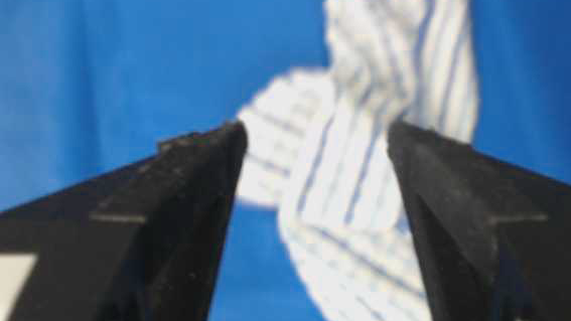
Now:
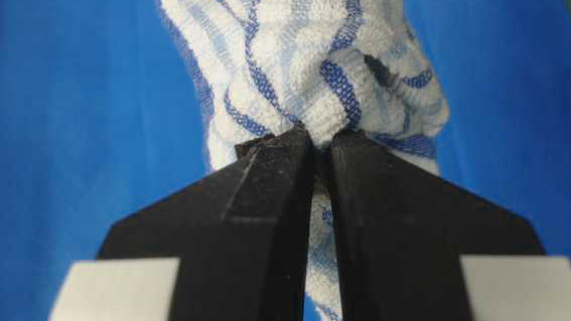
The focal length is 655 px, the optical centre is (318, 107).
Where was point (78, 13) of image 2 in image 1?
out of view
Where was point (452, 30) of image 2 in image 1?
out of view
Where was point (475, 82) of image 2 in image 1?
out of view
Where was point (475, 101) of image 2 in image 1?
out of view
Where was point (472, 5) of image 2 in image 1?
out of view
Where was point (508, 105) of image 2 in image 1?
out of view
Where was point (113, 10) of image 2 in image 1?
out of view
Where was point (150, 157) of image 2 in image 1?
out of view
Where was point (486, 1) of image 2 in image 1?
out of view
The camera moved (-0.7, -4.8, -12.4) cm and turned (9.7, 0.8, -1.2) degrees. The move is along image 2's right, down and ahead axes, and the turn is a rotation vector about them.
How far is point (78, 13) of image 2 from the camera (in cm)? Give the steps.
In image 1: out of view, so can't triangulate
Depth by eye: about 62.2 cm
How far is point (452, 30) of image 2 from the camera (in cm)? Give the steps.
In image 1: out of view, so can't triangulate
Depth by eye: about 64.6 cm
